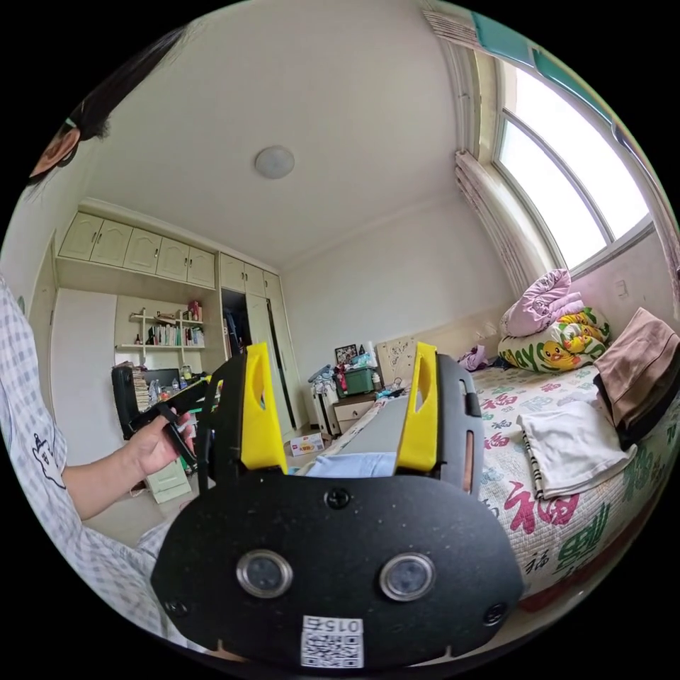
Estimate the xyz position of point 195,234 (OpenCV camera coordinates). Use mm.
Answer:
(-2278, -1742, 2323)

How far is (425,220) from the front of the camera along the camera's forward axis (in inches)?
108.96

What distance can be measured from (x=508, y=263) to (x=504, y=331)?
3.982ft

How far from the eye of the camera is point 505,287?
2258 millimetres

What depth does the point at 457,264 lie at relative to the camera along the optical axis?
257.5 cm

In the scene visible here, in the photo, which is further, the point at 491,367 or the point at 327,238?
the point at 327,238

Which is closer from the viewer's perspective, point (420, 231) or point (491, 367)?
point (491, 367)

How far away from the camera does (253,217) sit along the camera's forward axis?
246.4 cm

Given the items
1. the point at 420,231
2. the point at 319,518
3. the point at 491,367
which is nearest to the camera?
the point at 319,518

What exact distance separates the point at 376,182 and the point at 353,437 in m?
3.15

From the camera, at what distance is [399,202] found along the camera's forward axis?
2750 millimetres

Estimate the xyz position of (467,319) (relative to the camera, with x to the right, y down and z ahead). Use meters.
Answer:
(1.763, -0.394, 2.515)

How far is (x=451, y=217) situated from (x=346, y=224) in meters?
1.79

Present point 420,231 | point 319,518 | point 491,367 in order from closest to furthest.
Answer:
point 319,518 → point 491,367 → point 420,231

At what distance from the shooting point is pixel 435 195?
256.8cm

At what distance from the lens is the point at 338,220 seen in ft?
9.82

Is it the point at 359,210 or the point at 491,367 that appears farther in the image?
the point at 359,210

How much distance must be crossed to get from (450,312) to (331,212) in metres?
2.40

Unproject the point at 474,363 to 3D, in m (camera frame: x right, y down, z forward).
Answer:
(1.577, 0.202, 2.103)

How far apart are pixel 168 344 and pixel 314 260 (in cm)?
293.2

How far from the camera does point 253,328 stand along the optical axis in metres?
3.12

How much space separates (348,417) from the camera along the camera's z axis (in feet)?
8.62

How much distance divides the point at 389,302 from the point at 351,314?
25.91 inches
